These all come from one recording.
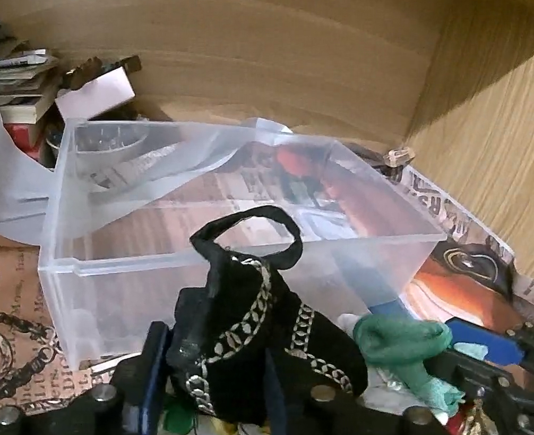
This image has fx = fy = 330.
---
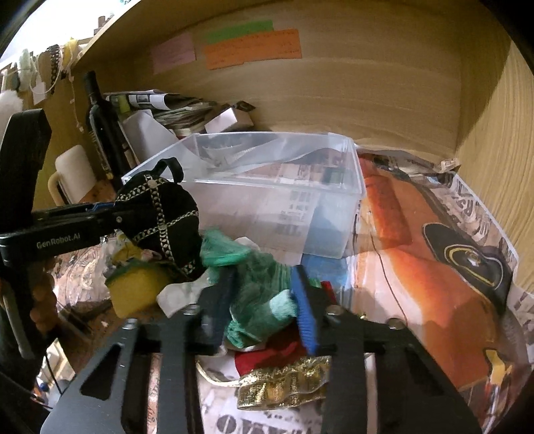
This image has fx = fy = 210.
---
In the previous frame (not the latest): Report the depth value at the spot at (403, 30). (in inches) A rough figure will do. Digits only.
15
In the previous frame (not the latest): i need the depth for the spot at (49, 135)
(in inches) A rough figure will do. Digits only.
10
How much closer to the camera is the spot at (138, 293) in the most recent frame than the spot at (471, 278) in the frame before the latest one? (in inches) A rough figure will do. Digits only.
8
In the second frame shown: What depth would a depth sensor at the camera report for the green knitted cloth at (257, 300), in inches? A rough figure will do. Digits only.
5
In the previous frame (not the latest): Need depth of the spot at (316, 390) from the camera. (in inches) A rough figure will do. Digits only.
3
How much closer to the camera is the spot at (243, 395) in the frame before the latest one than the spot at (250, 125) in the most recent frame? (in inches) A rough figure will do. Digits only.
12
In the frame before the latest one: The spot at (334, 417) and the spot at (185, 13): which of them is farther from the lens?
spot at (185, 13)
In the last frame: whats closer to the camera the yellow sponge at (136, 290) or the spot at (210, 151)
yellow sponge at (136, 290)
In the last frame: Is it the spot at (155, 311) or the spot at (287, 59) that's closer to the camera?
spot at (155, 311)
